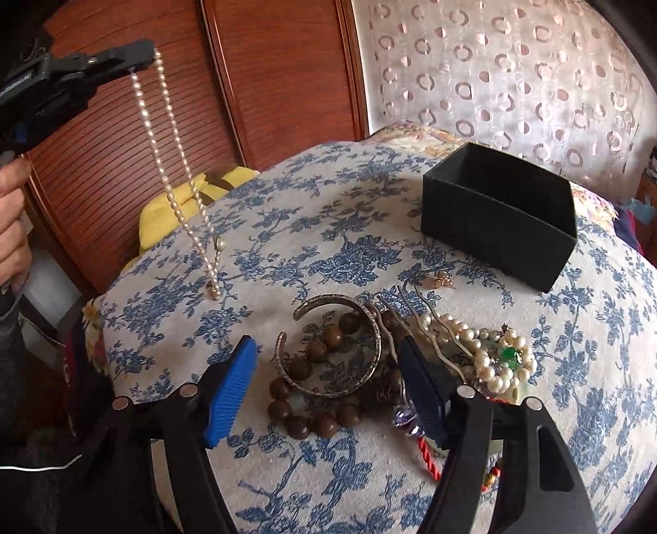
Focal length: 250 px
**Question:** Please determine whether the point at (357, 401) is closer to the camera than the point at (441, 398). Answer yes or no.
**Answer:** no

**Question:** Guess how far the point at (306, 130) is from the lens. Give it in centimeters.
**Answer:** 96.4

**Question:** How far does the camera sit from the point at (257, 307), in centimeters?
**Answer:** 18.5

**Question:** Which one is more distant from the lens: the point at (383, 104) or the point at (425, 396)?
**Answer:** point at (383, 104)

**Question:** Depth reading at the point at (312, 327), in centimeters?
**Answer:** 16.6

